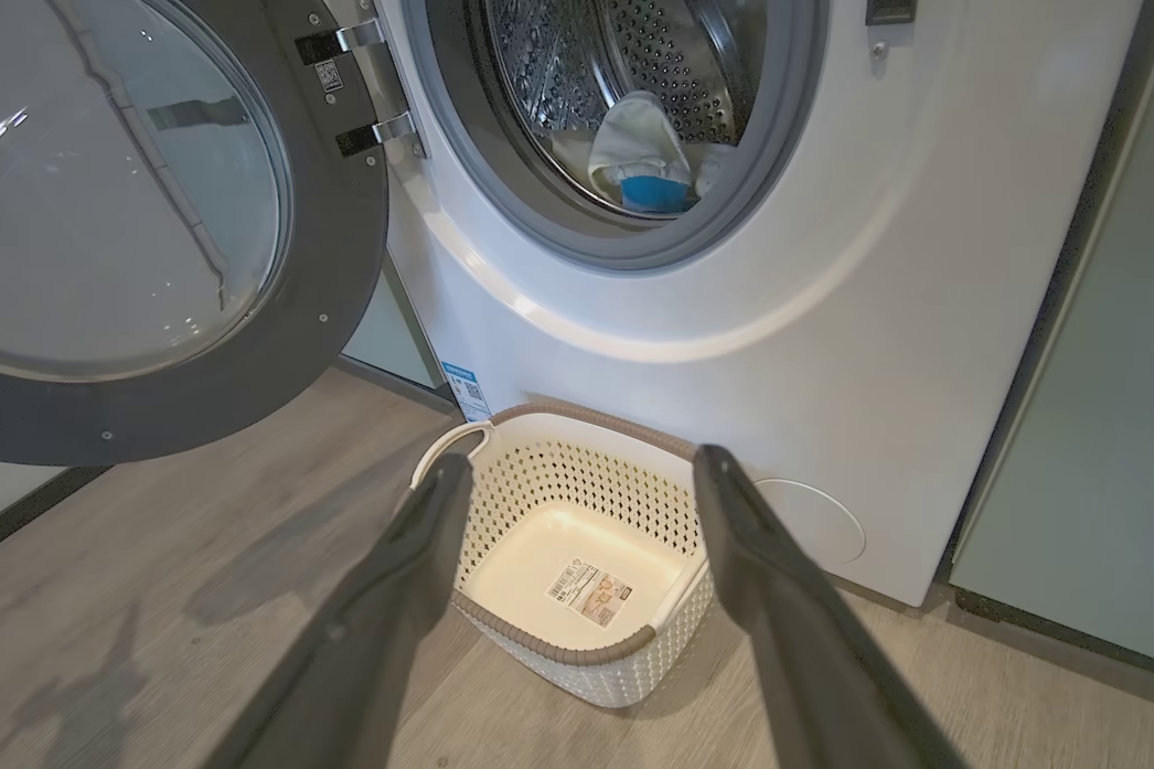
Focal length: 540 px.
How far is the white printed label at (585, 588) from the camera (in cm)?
56.3
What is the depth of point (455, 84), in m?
0.439
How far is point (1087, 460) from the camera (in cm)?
29.4
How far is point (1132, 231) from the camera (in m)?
0.221
